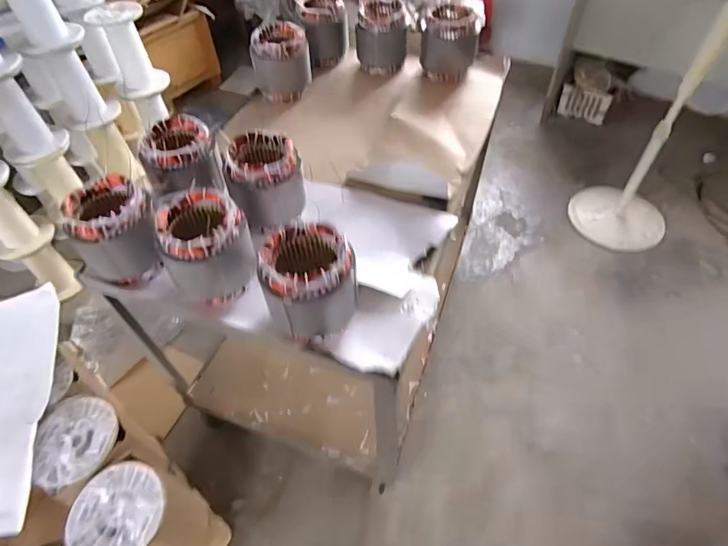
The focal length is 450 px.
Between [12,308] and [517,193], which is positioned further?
[517,193]

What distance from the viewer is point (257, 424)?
1332 millimetres

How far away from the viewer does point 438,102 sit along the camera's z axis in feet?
4.22

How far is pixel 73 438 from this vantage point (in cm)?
109.1

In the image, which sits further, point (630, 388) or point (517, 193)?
point (517, 193)

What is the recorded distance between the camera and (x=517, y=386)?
66.53 inches

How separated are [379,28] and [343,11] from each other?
0.16 meters

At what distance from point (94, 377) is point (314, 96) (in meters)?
1.21

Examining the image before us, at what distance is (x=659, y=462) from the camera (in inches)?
57.56

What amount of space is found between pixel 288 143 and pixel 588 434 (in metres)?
1.36

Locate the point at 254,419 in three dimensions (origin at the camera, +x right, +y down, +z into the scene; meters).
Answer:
(-0.333, 0.443, 1.348)

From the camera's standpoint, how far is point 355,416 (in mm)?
1344

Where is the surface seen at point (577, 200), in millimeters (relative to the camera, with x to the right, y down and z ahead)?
(1073, -367, 2299)

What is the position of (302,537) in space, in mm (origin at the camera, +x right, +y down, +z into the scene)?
(-181, 779, 1315)

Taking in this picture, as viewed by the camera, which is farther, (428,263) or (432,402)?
(432,402)

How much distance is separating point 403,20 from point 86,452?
143.9cm

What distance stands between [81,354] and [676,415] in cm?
212.0

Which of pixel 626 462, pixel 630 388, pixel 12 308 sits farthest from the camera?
pixel 630 388

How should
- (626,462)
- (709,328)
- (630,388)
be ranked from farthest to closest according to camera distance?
(709,328)
(630,388)
(626,462)

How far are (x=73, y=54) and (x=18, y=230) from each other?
2.254ft

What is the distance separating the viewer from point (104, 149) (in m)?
1.81

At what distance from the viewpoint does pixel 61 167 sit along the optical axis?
166.9cm

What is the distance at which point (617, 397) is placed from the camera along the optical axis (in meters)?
1.60
